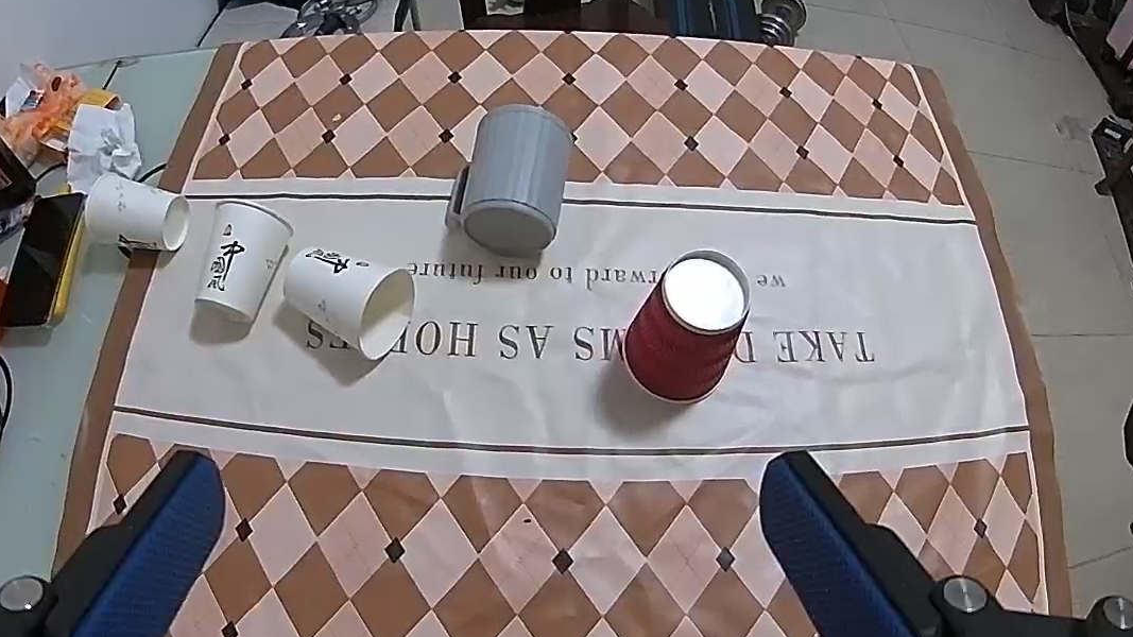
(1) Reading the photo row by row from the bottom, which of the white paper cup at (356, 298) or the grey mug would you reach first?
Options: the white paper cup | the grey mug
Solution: the white paper cup
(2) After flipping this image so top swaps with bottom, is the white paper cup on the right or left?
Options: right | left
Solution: left
